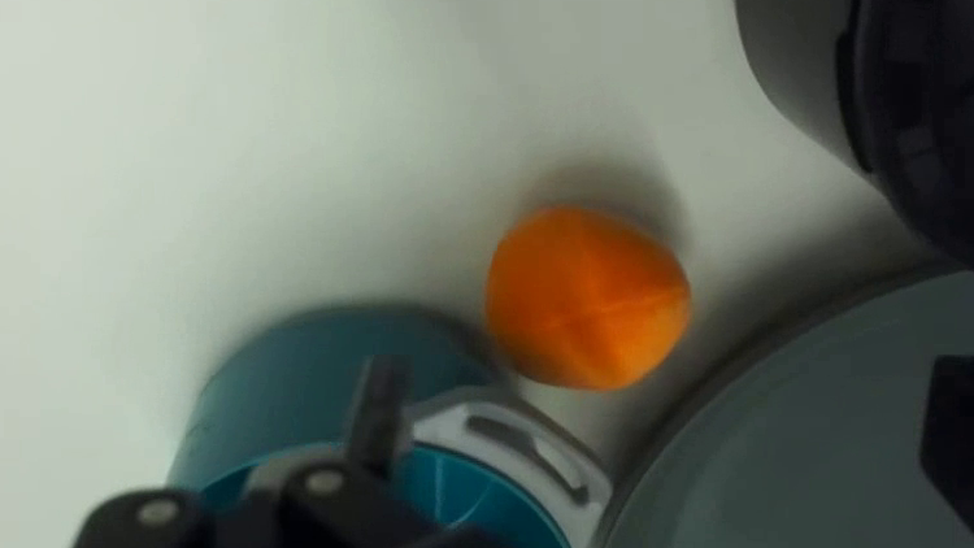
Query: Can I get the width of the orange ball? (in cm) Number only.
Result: 5.8
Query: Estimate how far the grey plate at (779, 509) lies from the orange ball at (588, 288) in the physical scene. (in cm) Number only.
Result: 13.3
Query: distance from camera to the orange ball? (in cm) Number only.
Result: 26.3
